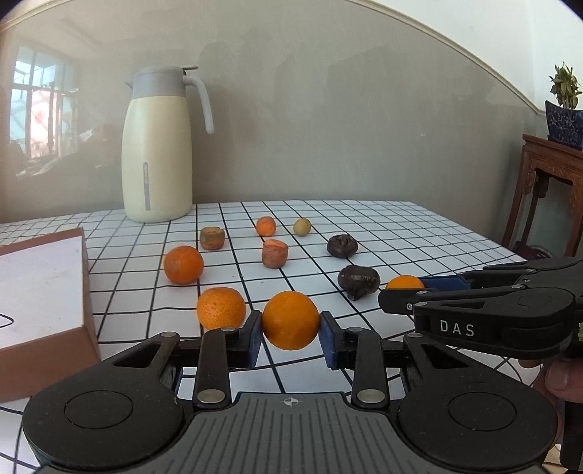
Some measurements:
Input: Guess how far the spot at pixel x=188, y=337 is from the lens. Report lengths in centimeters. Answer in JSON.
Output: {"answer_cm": 19.8}
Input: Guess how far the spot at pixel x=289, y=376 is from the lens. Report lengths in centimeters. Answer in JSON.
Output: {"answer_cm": 17.4}
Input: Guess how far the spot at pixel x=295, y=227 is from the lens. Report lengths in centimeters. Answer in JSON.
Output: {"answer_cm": 41.0}
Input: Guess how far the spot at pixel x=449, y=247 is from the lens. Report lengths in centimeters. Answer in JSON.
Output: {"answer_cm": 42.8}
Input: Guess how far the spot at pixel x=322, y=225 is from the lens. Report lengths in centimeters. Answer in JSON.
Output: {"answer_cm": 47.1}
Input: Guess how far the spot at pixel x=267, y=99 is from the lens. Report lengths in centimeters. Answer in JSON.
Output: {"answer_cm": 52.5}
